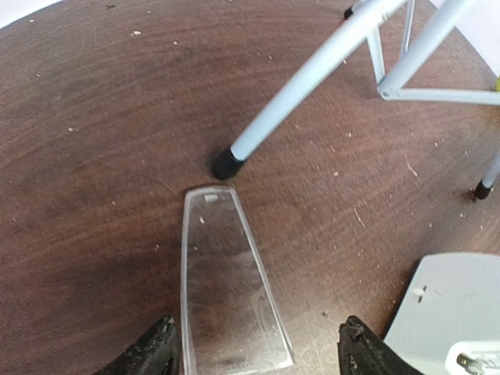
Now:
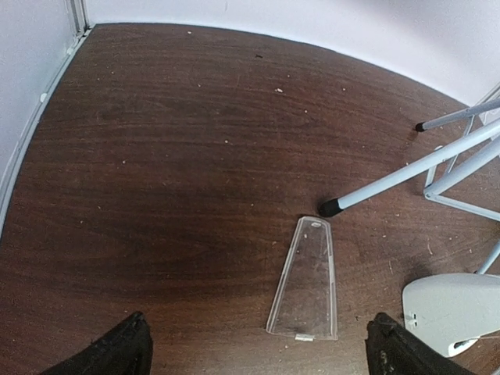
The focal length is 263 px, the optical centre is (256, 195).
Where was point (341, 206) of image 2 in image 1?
[238, 156]
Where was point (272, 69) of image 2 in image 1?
[127, 13]
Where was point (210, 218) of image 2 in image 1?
[68, 243]
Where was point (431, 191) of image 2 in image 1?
[389, 85]
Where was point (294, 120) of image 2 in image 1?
[159, 60]
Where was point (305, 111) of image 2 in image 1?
[175, 42]
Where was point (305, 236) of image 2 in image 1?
[202, 220]
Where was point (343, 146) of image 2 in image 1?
[238, 66]
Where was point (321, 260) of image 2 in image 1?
[237, 250]
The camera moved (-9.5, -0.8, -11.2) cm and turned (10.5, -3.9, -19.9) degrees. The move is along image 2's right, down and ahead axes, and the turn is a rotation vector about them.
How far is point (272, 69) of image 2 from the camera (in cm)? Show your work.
In image 1: (127, 13)
Lens distortion: too large to triangulate
Estimated depth: about 42.3 cm
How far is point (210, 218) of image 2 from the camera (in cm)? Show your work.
In image 1: (68, 243)
Lens distortion: too large to triangulate
Estimated depth: about 28.4 cm
